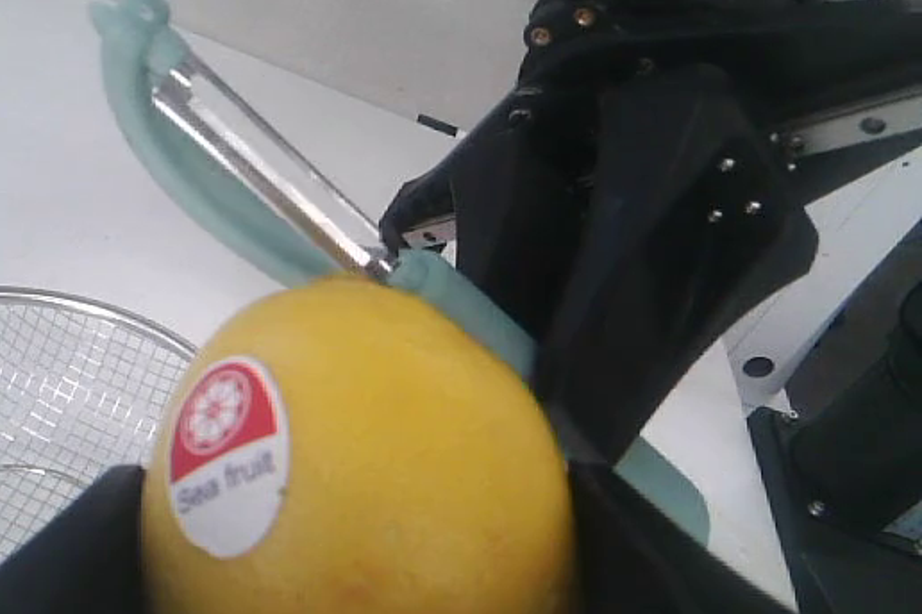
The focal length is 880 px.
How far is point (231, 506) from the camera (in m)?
0.096
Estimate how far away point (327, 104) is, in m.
0.736
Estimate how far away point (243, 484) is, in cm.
9.7
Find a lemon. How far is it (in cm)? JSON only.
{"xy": [368, 529], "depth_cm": 9.3}
